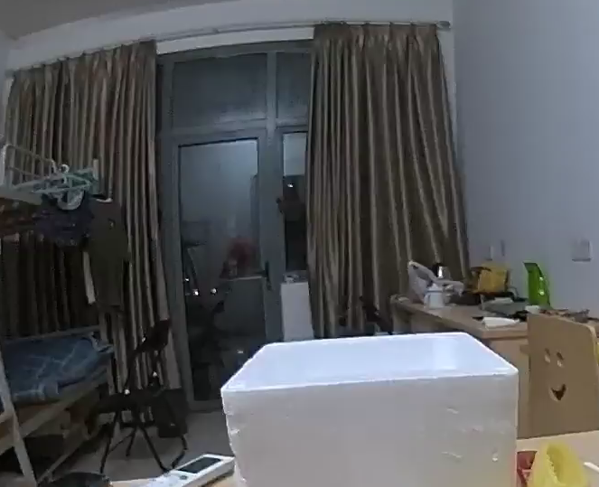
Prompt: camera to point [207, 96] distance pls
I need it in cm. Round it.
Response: It's about 407 centimeters away.

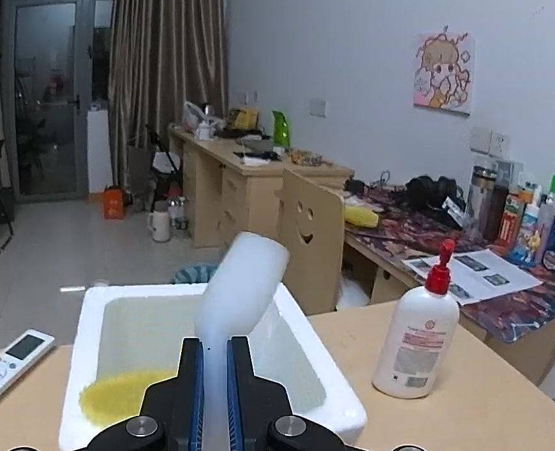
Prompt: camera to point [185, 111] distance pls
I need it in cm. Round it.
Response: It's about 288 centimeters away.

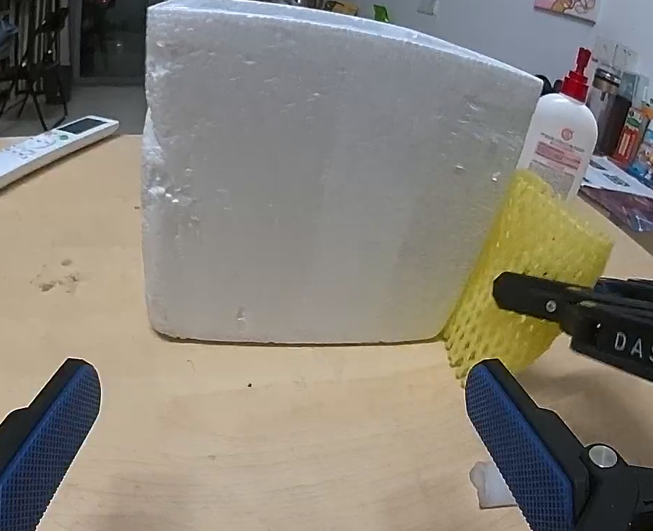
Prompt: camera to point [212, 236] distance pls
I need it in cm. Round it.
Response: It's about 18 centimeters away.

